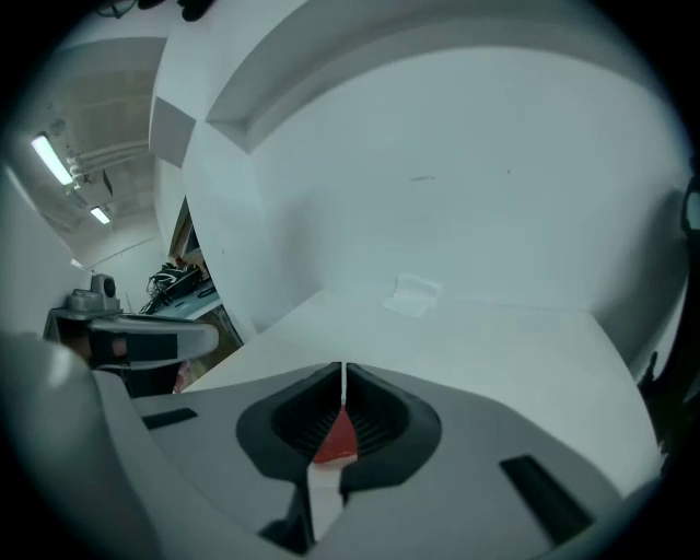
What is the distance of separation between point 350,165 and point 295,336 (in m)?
0.427

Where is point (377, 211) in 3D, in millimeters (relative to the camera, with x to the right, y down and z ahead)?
(67, -163, 370)

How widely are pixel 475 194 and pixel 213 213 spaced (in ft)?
2.363

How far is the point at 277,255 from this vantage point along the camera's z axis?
0.638 meters

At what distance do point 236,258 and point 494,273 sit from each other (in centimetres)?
75.4

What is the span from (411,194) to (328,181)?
218 mm

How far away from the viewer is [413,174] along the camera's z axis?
0.294 m

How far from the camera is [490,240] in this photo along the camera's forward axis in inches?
10.56

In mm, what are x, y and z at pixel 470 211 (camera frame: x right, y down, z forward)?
(238, -136, 269)

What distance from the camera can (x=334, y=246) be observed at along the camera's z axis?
0.480 metres

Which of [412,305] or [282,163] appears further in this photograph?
[282,163]

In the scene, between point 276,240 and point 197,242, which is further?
point 197,242

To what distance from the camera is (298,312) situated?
1.518 feet

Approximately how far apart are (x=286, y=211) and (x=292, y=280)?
10.73 inches

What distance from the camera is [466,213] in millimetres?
275

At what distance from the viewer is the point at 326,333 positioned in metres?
0.364

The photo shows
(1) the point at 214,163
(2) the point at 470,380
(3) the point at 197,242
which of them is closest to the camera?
(2) the point at 470,380

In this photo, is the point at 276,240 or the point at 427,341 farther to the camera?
the point at 276,240

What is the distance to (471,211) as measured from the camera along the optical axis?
26.7cm

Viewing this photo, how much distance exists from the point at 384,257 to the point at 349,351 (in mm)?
241

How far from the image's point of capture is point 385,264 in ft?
1.372

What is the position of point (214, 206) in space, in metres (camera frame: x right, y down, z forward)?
(-0.451, -0.251, 0.436)

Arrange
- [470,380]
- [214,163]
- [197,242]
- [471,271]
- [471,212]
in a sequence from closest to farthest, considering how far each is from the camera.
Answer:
[470,380] → [471,212] → [471,271] → [214,163] → [197,242]
